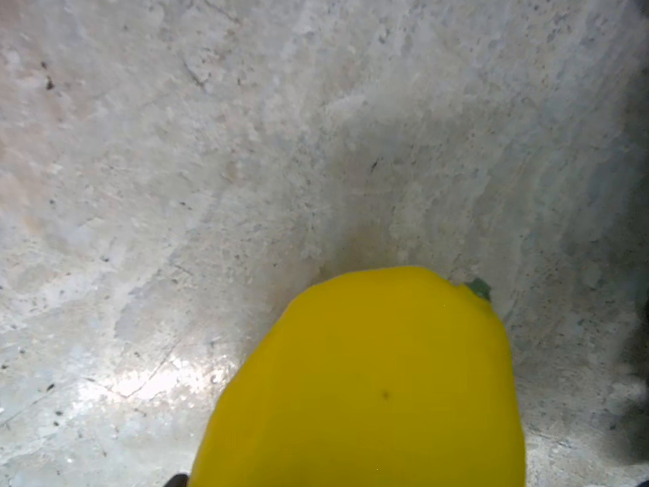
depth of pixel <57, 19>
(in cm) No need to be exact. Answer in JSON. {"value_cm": 11}
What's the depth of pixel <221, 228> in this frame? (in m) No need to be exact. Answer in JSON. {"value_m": 0.11}
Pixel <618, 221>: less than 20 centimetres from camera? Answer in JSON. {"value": true}
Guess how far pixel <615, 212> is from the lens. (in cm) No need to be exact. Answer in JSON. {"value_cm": 11}
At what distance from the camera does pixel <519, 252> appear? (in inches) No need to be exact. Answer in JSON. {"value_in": 4}
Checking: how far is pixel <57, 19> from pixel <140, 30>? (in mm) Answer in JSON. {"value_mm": 21}
